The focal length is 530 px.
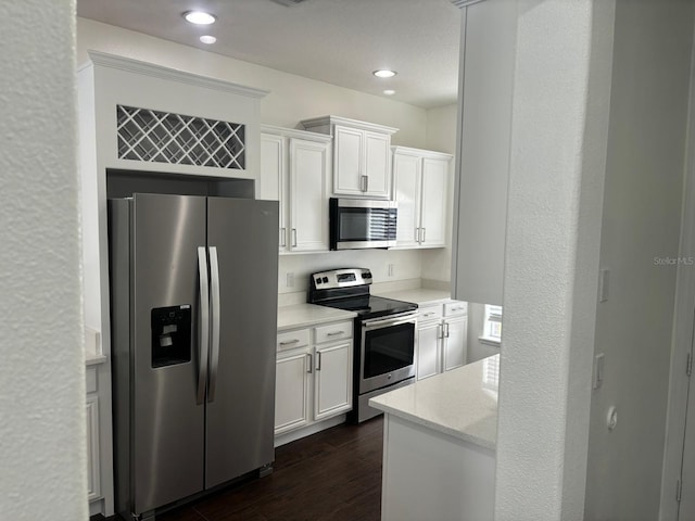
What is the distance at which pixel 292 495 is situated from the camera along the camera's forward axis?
3.06 meters

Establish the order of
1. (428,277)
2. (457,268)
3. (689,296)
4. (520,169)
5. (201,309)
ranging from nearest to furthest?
(520,169)
(457,268)
(689,296)
(201,309)
(428,277)

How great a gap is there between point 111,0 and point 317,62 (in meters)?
1.46

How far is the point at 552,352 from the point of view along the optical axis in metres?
1.45

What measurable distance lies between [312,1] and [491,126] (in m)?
1.37

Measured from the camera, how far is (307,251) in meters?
4.00

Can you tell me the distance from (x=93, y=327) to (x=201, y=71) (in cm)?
185

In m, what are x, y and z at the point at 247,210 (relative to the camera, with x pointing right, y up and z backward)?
(-0.55, 0.28, -2.95)

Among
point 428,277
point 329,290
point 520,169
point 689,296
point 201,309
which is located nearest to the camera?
point 520,169

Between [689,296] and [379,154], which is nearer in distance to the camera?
[689,296]

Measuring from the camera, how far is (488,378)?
2443mm

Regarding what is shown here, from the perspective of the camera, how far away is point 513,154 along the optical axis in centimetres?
150

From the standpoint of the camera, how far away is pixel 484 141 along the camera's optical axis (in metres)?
1.81

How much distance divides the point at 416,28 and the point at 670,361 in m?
2.16

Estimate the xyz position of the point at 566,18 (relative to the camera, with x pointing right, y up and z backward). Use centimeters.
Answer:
(56, 62, -137)

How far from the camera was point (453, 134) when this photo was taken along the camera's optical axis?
5258 mm

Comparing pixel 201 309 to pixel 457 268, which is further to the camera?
pixel 201 309

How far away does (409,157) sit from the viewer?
4801 millimetres

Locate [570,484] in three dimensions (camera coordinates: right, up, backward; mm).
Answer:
(629, -632, -1506)

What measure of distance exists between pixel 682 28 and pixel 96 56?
257 cm

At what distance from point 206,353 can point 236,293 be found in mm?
357

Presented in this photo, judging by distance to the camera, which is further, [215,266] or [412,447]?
[215,266]

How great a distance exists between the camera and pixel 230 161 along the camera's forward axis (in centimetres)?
315
